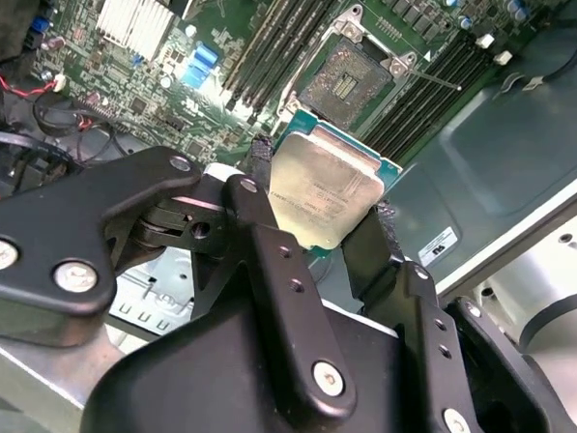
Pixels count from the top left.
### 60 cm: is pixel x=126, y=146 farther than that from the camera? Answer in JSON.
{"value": false}

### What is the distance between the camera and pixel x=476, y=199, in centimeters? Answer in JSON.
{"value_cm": 25.4}

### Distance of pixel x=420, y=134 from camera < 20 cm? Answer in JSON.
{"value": false}

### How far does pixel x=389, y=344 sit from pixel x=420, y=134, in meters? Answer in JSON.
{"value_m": 0.274}

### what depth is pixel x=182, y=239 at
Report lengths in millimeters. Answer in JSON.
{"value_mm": 107}

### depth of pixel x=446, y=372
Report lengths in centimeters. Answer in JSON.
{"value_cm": 8.0}

